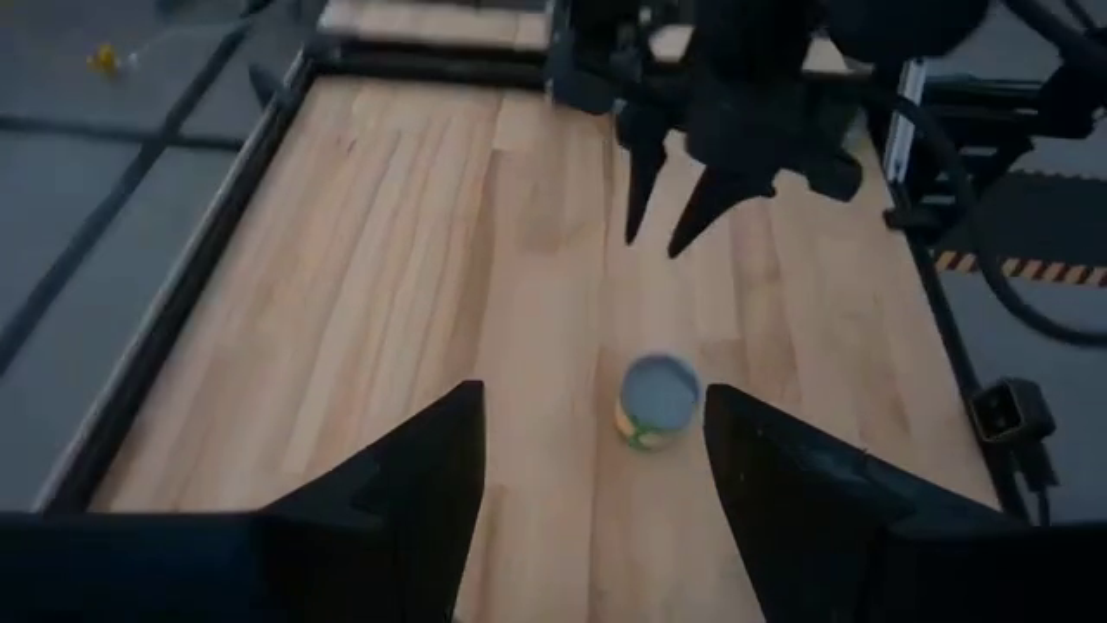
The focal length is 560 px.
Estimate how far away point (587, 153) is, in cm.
67.3
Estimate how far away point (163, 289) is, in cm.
51.5
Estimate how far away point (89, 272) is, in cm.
160.8
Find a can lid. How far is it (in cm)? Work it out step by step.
Position in the image: (659, 395)
Opposite edges: (649, 427), (672, 358)
Size in the image = √((672 - 649)² + (427 - 358)²) = 73 px
Actual size ≈ 6.0 cm
Distance from the camera = focal length · actual size / size in the image = 560 · 6.0 / 73 = 46.0 cm
